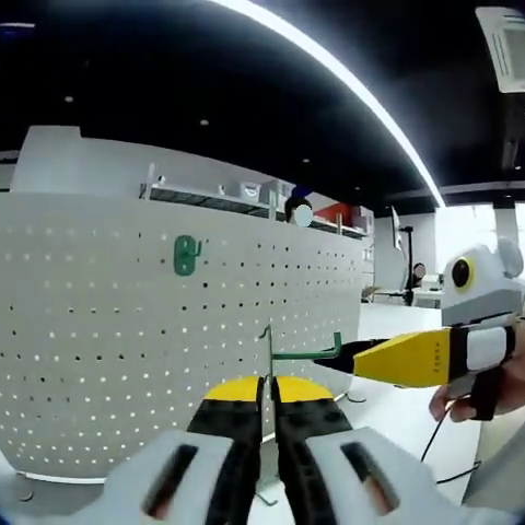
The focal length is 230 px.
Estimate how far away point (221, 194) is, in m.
2.437
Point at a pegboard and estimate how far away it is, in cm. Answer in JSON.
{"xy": [92, 350], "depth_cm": 17.9}
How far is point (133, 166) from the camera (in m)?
2.241
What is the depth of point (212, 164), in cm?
292.4
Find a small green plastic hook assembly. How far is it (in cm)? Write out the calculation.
Location: (187, 251)
Edges: (188, 235), (188, 276)
Size in pixels = 276 - 235 = 41 px
Actual size ≈ 4.5 cm
Depth = focal length · actual size / size in pixels = 230 · 4.5 / 41 = 25.2 cm
